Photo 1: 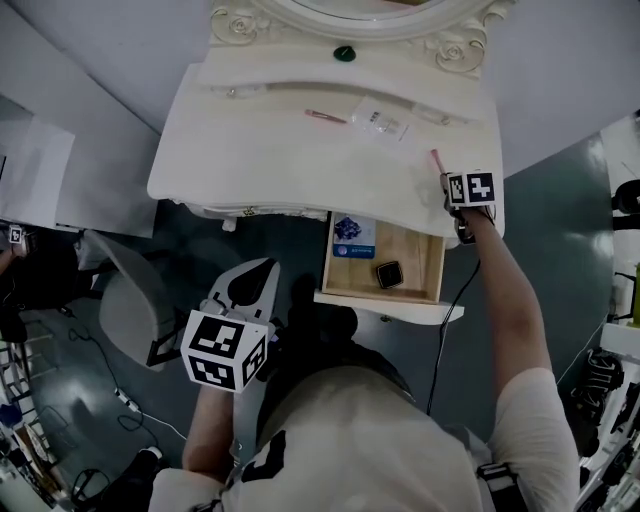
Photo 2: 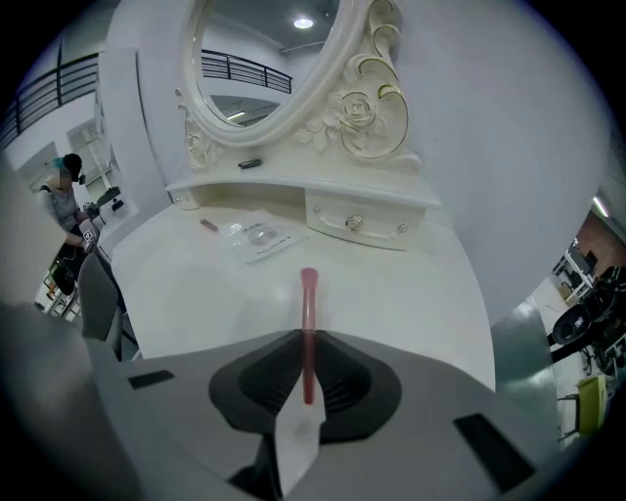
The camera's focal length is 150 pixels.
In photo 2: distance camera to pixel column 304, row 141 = 25cm.
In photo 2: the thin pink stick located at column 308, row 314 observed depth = 12cm.
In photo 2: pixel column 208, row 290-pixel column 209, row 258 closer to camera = Pixel column 208, row 290.
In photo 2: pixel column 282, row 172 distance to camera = 23cm.
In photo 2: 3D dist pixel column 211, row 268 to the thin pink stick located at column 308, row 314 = 17cm.
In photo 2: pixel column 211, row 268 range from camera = 20cm.
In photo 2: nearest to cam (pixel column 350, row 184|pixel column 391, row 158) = Pixel column 350, row 184.
